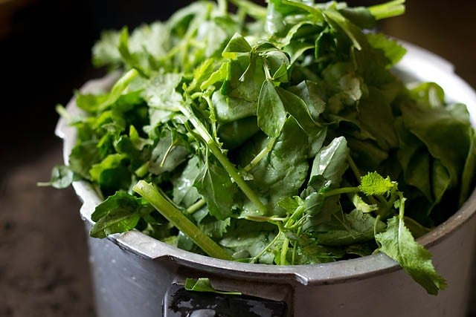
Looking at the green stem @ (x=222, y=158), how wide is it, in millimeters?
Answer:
Looks like 5 millimeters.
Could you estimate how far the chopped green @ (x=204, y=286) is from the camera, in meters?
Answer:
Close to 0.459 meters.
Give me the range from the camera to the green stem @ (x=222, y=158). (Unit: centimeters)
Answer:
It's roughly 49.2 centimeters from the lens.
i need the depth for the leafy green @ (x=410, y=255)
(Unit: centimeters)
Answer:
It's about 46.0 centimeters away.
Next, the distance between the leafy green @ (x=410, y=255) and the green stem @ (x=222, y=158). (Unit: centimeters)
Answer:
The distance is about 11.0 centimeters.
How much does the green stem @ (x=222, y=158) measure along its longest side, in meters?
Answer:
It's 0.074 meters long.
